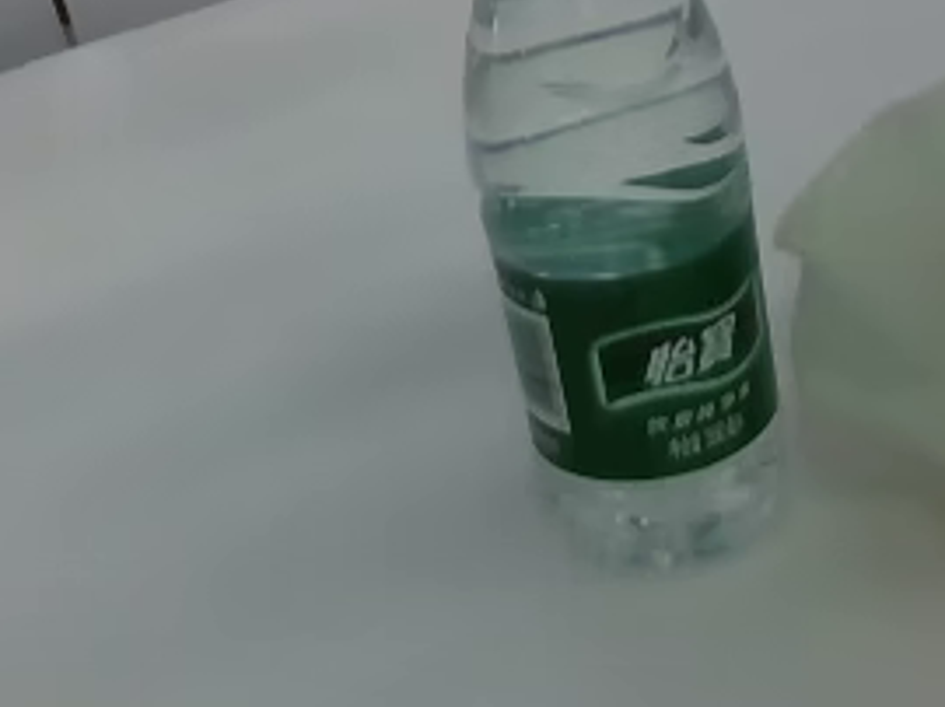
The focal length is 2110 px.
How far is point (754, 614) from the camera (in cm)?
47.8
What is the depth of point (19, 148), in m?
0.784
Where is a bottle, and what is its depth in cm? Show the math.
Location: (600, 92)
Endpoints: (481, 195), (740, 137)
Span in the image = sqrt((740 - 481)**2 + (195 - 137)**2) = 265 px
Real span ~ 5.7 cm
Distance from the camera = focal length * real span / span in the image = 2110 * 5.7 / 265 = 45.4 cm
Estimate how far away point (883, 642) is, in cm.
46.1
